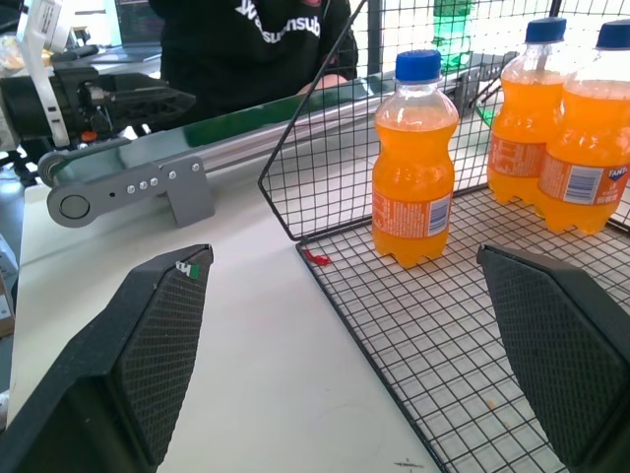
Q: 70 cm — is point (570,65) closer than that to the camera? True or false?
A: True.
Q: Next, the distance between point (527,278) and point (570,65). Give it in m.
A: 0.318 m.
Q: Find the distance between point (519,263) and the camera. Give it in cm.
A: 8.3 cm.
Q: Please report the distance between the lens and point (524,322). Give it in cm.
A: 8.1 cm.
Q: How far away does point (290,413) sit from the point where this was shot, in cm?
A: 22.2 cm.
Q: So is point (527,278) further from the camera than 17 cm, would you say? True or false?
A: False.
